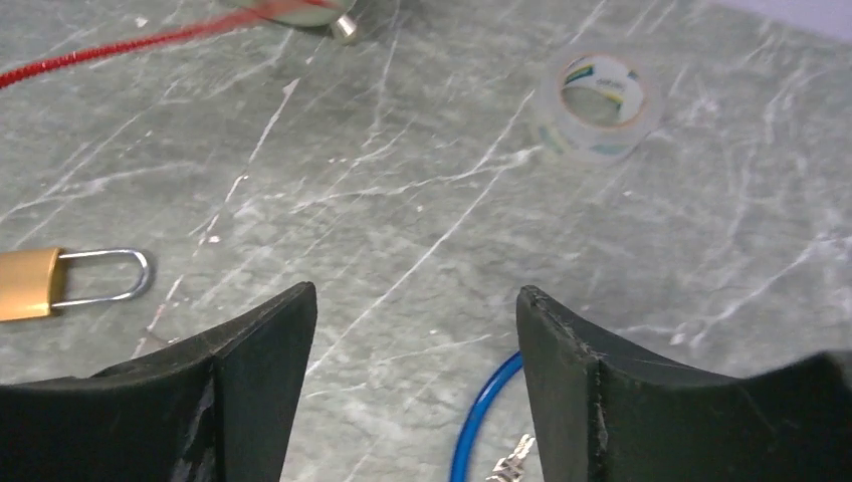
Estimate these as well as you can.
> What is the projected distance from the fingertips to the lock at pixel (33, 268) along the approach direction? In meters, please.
~0.119 m
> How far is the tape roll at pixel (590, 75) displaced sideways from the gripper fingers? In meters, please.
Right by 0.156 m
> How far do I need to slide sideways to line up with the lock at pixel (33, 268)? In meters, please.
Left by 0.312 m
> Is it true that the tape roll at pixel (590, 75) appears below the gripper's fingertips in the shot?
No
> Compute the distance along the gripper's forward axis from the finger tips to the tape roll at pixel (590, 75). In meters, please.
~0.311 m
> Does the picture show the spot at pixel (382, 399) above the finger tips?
No
